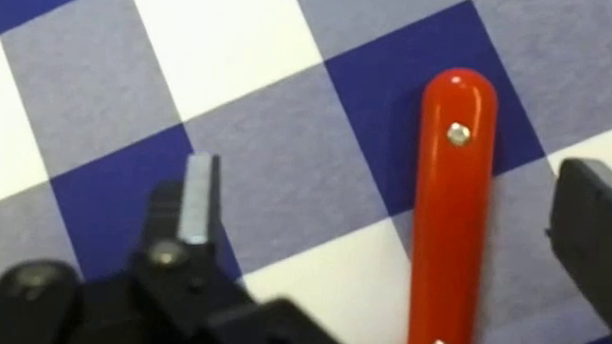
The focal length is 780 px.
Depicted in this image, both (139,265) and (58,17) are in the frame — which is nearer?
(139,265)

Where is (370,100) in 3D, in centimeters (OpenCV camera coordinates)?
(1.6, -1.9, 20.3)

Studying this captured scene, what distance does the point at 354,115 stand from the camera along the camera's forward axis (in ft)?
0.67

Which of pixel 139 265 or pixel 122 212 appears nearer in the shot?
pixel 139 265

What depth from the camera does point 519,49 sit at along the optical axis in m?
0.20

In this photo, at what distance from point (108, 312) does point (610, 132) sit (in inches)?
5.33

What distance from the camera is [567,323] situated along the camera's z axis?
19.6 cm

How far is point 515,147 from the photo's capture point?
0.652ft

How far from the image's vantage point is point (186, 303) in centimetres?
10.9

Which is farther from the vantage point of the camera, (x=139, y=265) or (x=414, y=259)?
(x=414, y=259)

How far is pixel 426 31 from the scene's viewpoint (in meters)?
0.20

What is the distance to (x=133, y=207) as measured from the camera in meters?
0.21

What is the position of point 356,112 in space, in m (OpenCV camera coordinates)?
(0.013, -0.016, 0.203)

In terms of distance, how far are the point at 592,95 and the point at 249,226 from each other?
0.301 feet

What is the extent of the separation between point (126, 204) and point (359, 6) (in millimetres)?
82

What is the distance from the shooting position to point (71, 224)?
0.690 feet

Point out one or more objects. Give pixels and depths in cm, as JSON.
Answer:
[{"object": "spoon", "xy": [454, 224], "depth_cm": 18.9}]
